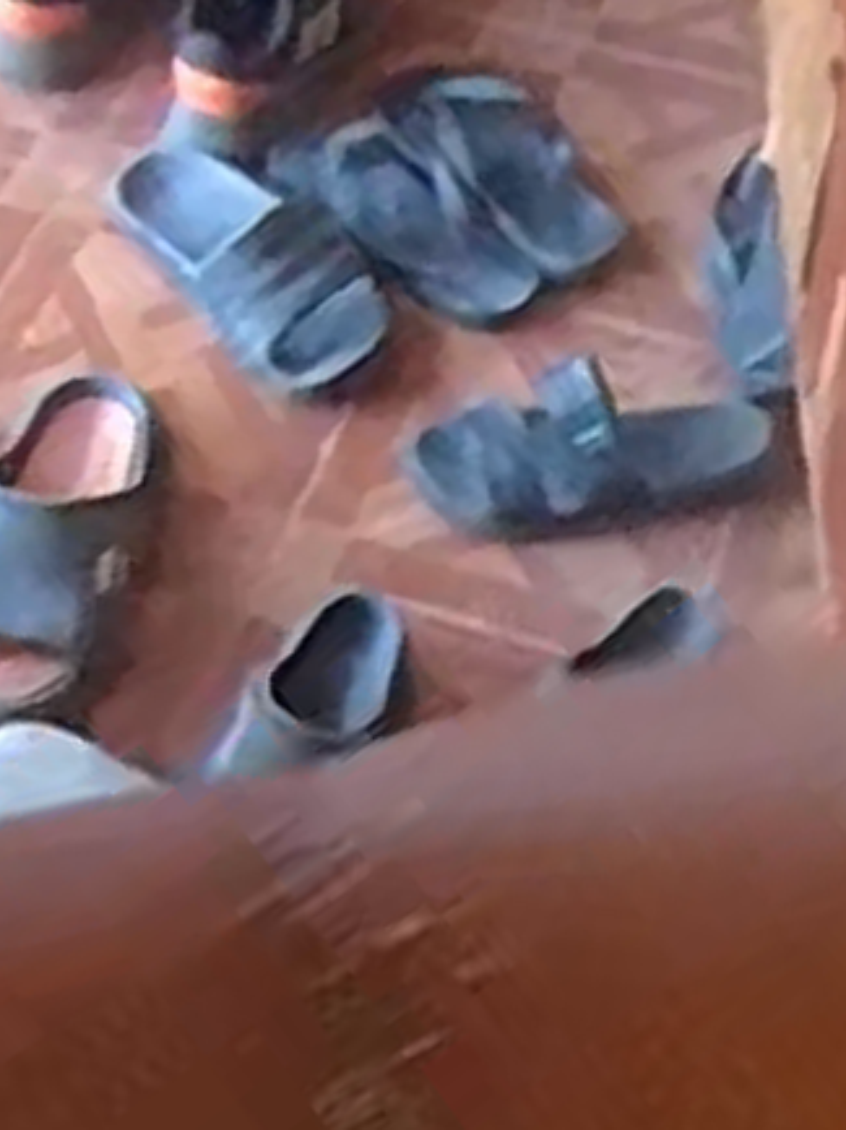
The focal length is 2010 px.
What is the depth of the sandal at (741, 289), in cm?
155.2
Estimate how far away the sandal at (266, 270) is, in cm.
155.2
